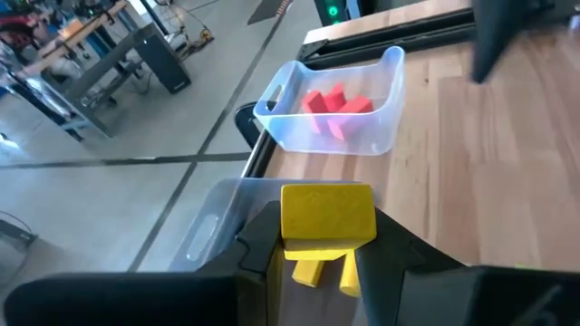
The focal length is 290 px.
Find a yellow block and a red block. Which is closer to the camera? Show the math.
Yellow block: pixel (329, 223), depth ≈ 8.2 cm
Red block: pixel (335, 100), depth ≈ 45.0 cm
Depths: 8.2 < 45.0
Answer: yellow block
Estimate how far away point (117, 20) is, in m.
3.62
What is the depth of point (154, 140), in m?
2.66
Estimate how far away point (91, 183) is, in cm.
259.3
